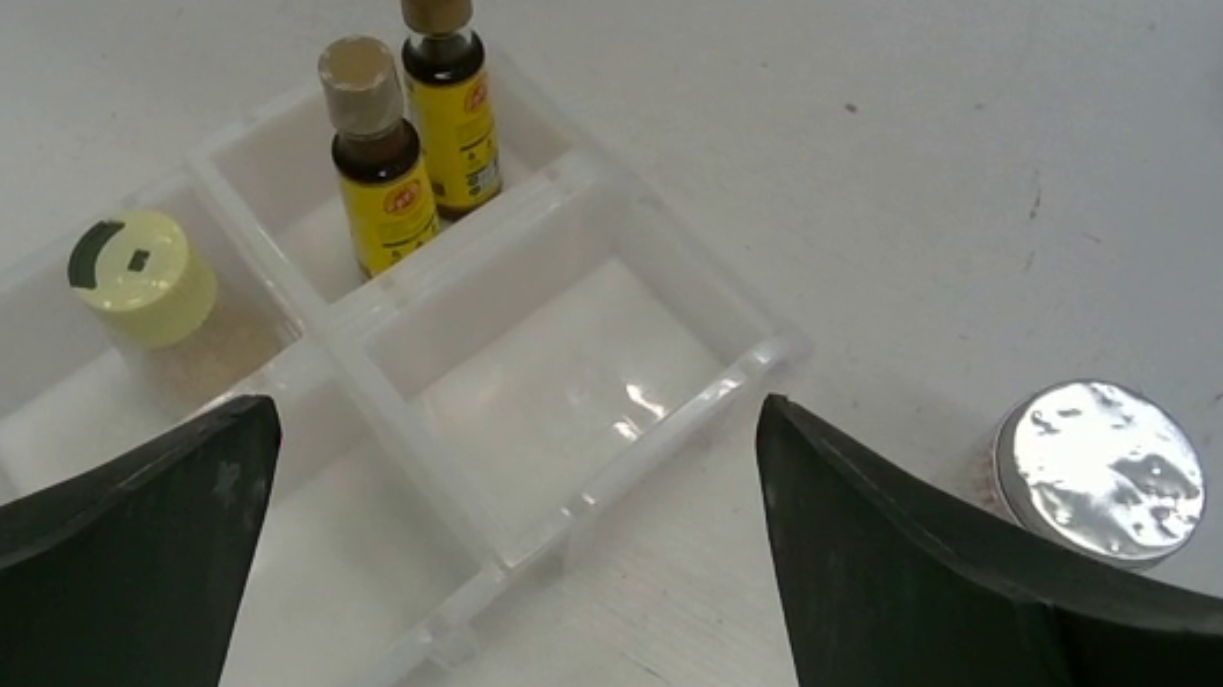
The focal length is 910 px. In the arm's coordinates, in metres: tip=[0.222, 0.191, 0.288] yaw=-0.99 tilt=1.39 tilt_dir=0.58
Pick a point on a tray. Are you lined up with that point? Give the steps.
Tray: at (476, 398)
Going straight down, the gripper lands at: (557, 664)
Gap right in the image ~ -0.039 m
Gap up in the image ~ 0.121 m
Image right, in the arm's axes = (cos(yaw), sin(yaw)) = (cos(-0.99), sin(-0.99)) = (0.549, -0.836)
Image up, in the arm's axes = (-sin(yaw), cos(yaw)) = (0.836, 0.549)
Move = gap right * image right + gap up * image up = -0.039 * (0.549, -0.836) + 0.121 * (0.836, 0.549) = (0.080, 0.099) m
Target = tip + move = (0.222, 0.191) + (0.080, 0.099) = (0.302, 0.290) m
Length of the move = sqrt(0.080**2 + 0.099**2) = 0.127 m
Lined up (within 0.02 m)? 0.127 >= 0.02, so no
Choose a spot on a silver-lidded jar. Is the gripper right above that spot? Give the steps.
Silver-lidded jar: at (1096, 472)
Going straight down, the gripper lands at: (557, 664)
Gap right in the image ~ 0.164 m
Gap up in the image ~ 0.033 m
Image right, in the arm's axes = (cos(yaw), sin(yaw)) = (cos(-0.99), sin(-0.99)) = (0.549, -0.836)
Image up, in the arm's axes = (-sin(yaw), cos(yaw)) = (0.836, 0.549)
Move = gap right * image right + gap up * image up = 0.164 * (0.549, -0.836) + 0.033 * (0.836, 0.549) = (0.118, -0.119) m
Target = tip + move = (0.222, 0.191) + (0.118, -0.119) = (0.340, 0.072) m
Length of the move = sqrt(0.118**2 + (-0.119)**2) = 0.168 m
Lined up (within 0.02 m)? 0.168 >= 0.02, so no
